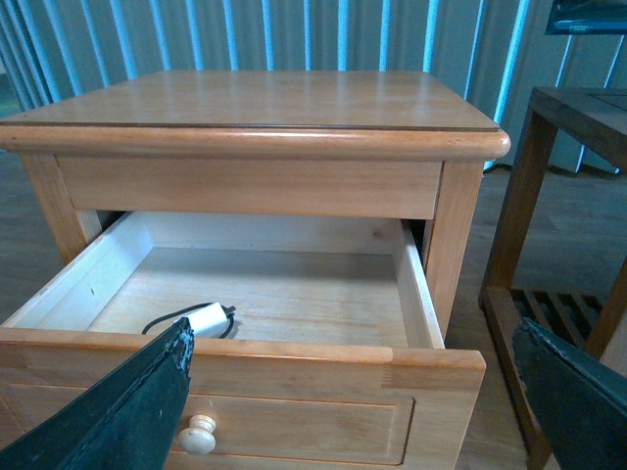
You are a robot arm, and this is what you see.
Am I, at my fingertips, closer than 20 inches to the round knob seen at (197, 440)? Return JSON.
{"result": true}

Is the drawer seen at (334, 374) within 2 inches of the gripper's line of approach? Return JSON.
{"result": false}

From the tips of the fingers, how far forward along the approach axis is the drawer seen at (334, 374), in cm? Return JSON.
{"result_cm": 9.5}

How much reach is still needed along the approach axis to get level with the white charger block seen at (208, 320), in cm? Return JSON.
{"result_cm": 21.0}

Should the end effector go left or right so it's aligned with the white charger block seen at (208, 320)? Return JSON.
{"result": "left"}

